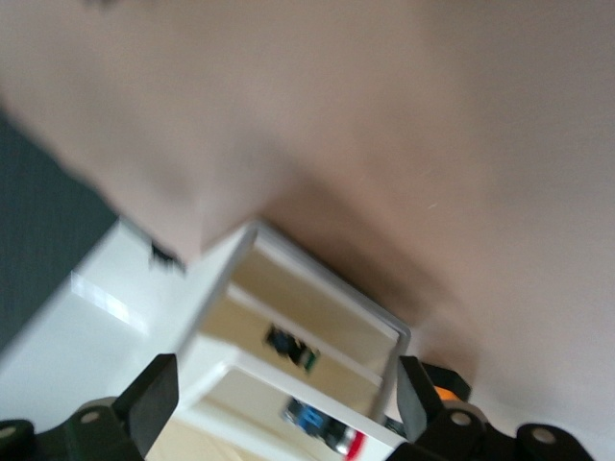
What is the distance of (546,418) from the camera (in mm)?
571

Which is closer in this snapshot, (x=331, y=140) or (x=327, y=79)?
(x=327, y=79)

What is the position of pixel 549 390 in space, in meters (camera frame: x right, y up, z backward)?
(0.307, -0.200, -0.474)

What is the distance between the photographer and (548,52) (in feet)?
0.531

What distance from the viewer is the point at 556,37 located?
0.156 m

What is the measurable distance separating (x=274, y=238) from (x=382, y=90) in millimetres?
269

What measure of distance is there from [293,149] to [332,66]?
9.7 centimetres

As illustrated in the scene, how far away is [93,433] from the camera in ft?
0.314

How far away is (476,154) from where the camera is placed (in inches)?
8.88

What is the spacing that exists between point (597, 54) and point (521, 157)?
0.216 feet

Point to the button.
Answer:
(332, 437)

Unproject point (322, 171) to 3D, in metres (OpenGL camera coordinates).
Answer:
(0.010, 0.054, -0.318)

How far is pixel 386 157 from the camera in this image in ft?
0.869

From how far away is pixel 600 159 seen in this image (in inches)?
7.51

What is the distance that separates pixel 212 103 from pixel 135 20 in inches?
3.04

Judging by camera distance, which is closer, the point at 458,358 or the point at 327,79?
the point at 327,79

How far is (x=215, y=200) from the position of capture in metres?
0.482

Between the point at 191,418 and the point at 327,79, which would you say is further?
the point at 191,418

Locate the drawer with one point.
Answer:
[279, 379]
